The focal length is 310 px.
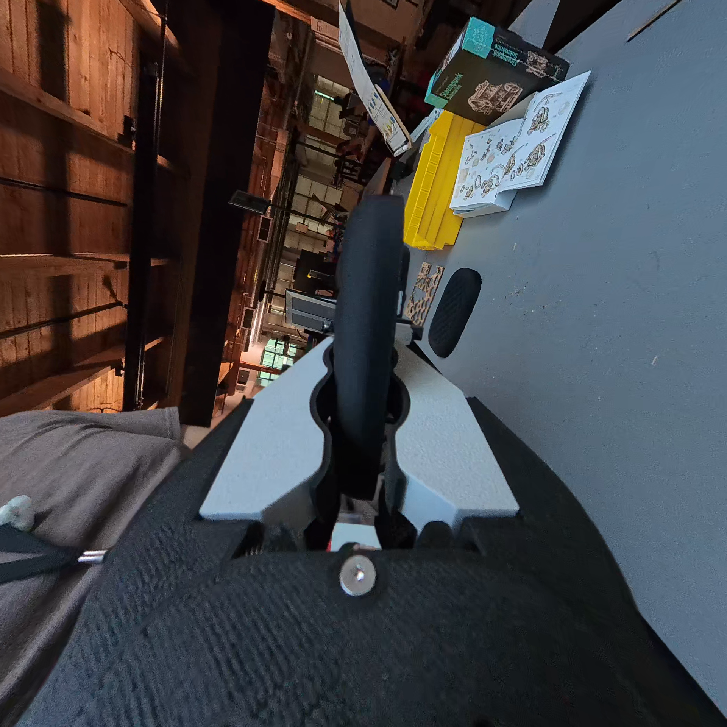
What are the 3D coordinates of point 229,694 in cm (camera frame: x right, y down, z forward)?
(-1.7, 4.2, 3.9)

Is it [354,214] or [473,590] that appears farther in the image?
[354,214]

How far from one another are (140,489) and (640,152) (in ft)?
2.08

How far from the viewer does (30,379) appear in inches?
116.61

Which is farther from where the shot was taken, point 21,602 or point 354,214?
point 21,602

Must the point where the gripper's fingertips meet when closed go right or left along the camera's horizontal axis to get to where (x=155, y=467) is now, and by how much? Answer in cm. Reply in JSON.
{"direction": "left", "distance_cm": 22.8}

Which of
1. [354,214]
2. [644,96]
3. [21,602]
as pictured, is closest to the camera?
[354,214]

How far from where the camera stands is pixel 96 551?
26.9 centimetres

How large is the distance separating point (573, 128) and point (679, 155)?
7.88 inches

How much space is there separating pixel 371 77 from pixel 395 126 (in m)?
0.17

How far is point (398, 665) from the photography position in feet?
0.14

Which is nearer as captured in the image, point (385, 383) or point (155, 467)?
point (385, 383)

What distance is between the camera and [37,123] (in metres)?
2.44

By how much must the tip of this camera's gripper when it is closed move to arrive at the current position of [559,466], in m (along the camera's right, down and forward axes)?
(0.216, 0.126, 0.181)

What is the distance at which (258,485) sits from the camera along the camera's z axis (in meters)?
0.07

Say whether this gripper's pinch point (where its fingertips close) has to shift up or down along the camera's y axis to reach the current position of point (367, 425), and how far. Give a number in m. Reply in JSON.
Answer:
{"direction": "down", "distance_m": 0.033}

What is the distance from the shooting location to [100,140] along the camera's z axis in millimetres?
3109

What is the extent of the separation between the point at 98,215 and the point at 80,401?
7.206 feet

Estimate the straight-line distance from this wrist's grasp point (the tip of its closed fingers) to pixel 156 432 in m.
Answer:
0.41

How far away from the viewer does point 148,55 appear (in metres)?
3.50

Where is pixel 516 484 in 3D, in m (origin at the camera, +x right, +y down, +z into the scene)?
(0.034, 0.027, 0.069)

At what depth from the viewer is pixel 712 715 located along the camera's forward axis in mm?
194

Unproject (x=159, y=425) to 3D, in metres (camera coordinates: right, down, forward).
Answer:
(-0.291, 0.088, 0.434)

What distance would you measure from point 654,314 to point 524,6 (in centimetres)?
350.7

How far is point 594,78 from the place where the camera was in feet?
1.35

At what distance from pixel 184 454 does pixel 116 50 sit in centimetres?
477.9

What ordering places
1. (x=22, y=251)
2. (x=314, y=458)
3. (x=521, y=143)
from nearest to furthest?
(x=314, y=458)
(x=521, y=143)
(x=22, y=251)
